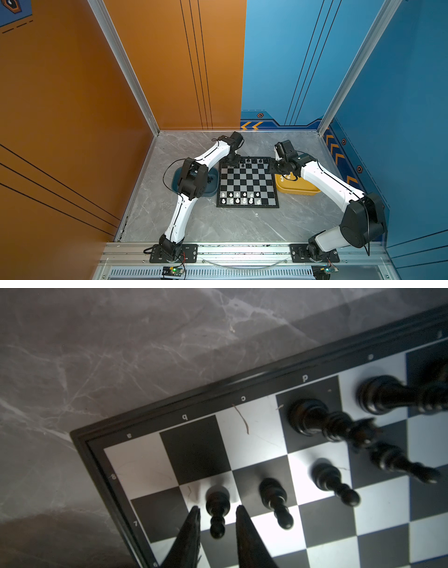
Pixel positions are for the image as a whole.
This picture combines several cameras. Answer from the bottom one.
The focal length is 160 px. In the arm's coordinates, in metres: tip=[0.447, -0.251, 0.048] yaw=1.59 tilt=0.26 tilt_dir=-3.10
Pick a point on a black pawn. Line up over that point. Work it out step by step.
Black pawn: pixel (217, 514)
Spot straight below the gripper: (217, 516)
Error right in the picture ≈ 0.000 m
Error up in the picture ≈ 0.002 m
Picture right, in the arm's axes = (cos(yaw), sin(yaw)) = (cos(1.59), sin(1.59)) = (-0.019, 1.000)
Picture up, in the arm's axes = (-sin(yaw), cos(yaw)) = (-1.000, -0.019)
Move = error right × picture right + error up × picture up = 0.000 × (-0.019, 1.000) + 0.002 × (-1.000, -0.019) = (-0.002, 0.000) m
New position = tip + move = (0.447, -0.251) + (-0.002, 0.000) = (0.445, -0.251) m
Length of the move = √((-0.002)² + 0.000²) = 0.002 m
Already lined up (within 0.02 m)? 0.002 < 0.02, so yes
